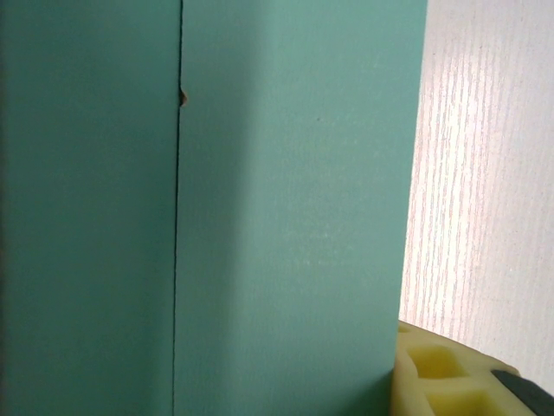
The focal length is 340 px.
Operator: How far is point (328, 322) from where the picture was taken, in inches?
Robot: ~2.5 in
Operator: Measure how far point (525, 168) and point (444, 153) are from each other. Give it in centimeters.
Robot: ~4.0 cm
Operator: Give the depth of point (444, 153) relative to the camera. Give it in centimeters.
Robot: ~15.9 cm
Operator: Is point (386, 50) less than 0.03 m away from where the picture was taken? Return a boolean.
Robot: false
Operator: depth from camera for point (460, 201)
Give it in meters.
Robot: ~0.160 m
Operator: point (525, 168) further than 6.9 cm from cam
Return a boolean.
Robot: true
